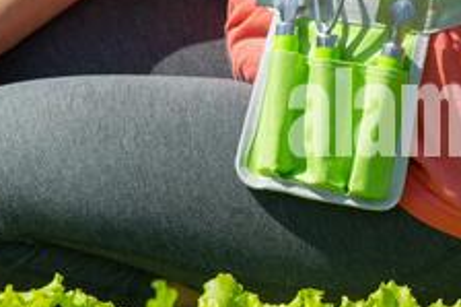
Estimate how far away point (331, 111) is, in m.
2.60
